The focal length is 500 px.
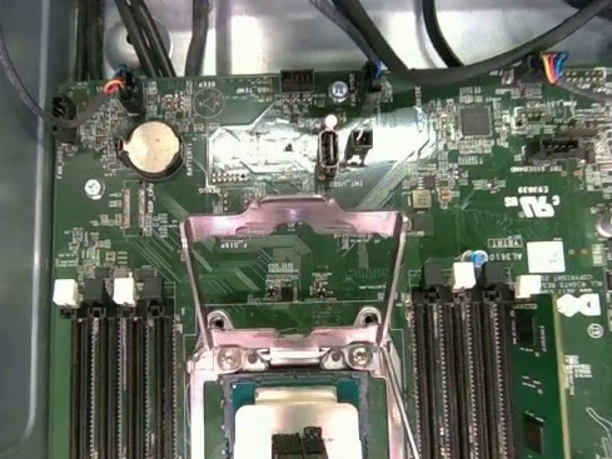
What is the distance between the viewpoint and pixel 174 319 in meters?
0.179

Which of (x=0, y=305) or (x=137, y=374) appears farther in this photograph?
(x=137, y=374)

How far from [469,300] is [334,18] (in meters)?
0.105

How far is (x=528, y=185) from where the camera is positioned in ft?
0.636

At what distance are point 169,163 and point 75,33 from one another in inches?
3.25

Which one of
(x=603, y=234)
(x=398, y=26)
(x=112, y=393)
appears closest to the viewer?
(x=112, y=393)

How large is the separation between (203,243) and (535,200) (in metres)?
0.125

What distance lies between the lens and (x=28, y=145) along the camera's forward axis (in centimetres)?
17.2

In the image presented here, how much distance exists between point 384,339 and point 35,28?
6.79 inches

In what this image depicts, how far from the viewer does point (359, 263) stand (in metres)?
0.186

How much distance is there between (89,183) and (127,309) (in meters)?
0.052

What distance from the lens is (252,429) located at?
0.544 feet

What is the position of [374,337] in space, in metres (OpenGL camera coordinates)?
(0.024, -0.039, -0.178)

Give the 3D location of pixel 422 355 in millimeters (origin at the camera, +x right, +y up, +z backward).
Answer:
(42, -45, -179)

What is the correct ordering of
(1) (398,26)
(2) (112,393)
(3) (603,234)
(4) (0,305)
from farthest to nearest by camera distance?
1. (1) (398,26)
2. (3) (603,234)
3. (2) (112,393)
4. (4) (0,305)

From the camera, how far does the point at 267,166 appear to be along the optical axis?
0.190 meters

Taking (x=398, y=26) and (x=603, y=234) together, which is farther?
(x=398, y=26)

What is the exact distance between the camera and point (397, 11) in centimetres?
21.8

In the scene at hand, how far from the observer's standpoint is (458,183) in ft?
0.632

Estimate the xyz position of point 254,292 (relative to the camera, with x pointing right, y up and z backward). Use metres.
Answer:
(-0.019, -0.023, -0.182)

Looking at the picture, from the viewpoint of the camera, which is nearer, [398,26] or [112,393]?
[112,393]

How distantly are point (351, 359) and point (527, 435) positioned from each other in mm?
62

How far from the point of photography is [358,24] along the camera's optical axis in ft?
0.515
